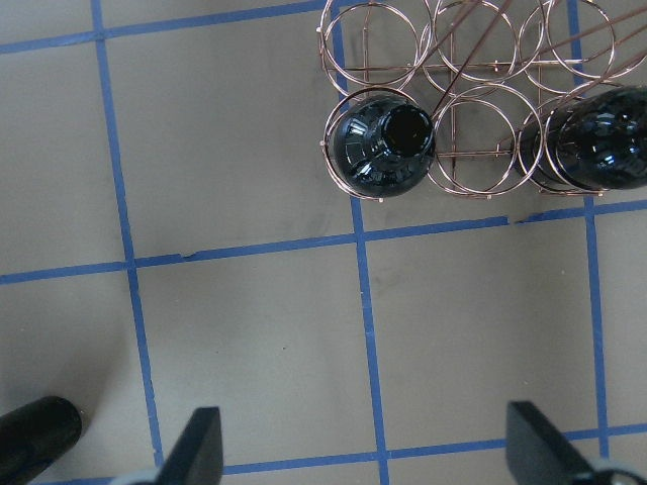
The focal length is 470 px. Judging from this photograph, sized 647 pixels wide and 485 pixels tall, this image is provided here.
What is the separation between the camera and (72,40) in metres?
0.479

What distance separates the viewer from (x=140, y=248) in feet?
1.625

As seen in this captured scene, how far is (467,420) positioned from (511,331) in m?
0.107

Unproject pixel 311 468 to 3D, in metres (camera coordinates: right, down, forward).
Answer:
(-0.019, 0.251, 0.511)

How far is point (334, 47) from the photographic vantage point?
1.553 ft

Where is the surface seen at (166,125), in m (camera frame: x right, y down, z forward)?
(-0.169, -0.118, 0.484)

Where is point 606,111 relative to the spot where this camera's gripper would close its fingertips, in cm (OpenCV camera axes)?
(18.0, -14.8, 16.1)

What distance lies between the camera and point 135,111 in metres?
0.483

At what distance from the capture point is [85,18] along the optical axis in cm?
47.6

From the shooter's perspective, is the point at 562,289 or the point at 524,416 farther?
the point at 562,289

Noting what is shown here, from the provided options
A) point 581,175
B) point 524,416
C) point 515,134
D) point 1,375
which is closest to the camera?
point 524,416

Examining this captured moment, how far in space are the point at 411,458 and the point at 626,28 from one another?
1.630 feet

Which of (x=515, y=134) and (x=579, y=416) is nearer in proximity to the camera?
(x=515, y=134)

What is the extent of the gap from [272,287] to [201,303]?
0.078 metres

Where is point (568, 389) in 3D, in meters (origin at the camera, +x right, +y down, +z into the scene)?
(0.255, 0.160, 0.496)

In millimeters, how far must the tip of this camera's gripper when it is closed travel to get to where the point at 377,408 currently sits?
367

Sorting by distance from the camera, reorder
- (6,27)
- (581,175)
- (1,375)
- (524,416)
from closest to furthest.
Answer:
(524,416), (581,175), (6,27), (1,375)

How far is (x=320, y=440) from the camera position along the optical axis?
508 mm

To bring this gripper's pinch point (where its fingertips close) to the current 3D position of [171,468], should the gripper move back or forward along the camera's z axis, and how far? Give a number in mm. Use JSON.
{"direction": "back", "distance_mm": 49}

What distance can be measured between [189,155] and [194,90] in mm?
66

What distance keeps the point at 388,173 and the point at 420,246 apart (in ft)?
0.637

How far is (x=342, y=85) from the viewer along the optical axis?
0.476 meters

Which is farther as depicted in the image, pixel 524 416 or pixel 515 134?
pixel 515 134

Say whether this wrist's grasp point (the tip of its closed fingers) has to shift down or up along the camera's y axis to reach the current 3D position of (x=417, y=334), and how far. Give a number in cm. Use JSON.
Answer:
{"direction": "down", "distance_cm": 4.1}

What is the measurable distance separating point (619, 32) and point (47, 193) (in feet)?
2.006

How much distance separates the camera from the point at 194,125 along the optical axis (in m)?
0.483

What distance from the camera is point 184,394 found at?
0.508m
